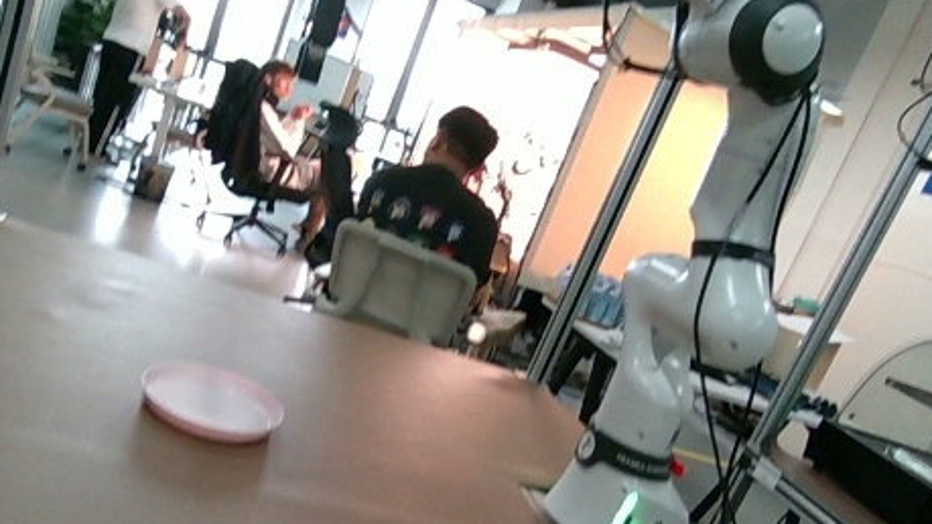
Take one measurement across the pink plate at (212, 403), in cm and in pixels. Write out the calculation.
True size ≈ 17.5 cm
Edges: (143, 386), (281, 420)
Size in pixels = √((281 - 143)² + (420 - 386)²) = 142 px
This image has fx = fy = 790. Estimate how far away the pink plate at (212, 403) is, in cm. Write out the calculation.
Depth = focal length × true size / size in pixels = 790 × 17.5 / 142 = 97.4 cm
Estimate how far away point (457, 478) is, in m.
1.10
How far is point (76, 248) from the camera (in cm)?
143.3
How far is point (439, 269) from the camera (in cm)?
222.2
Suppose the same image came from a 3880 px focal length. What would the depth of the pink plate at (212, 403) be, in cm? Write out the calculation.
Depth = focal length × true size / size in pixels = 3880 × 17.5 / 142 = 478.2 cm
